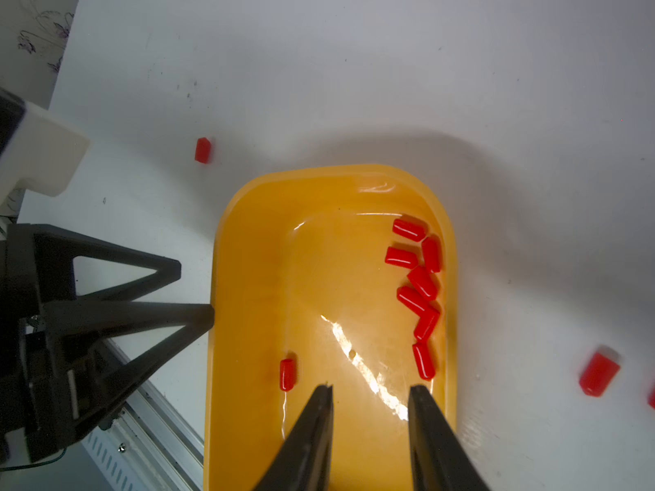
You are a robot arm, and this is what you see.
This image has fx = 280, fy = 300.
what move, relative to the hand itself, reaches the single sleeve at x=202, y=150
(Unit: cm) Left 16.4cm; up 4.3cm; forward 22.6cm.
do i go right to grab the storage box at x=220, y=254? No.
Give me the side offset to the lone sleeve at x=286, y=373, measured from the fingertips. (Unit: cm) Left 6.4cm.
Teleop check — nudging the hand 16cm forward, would it still be short of the storage box at x=220, y=254? No.
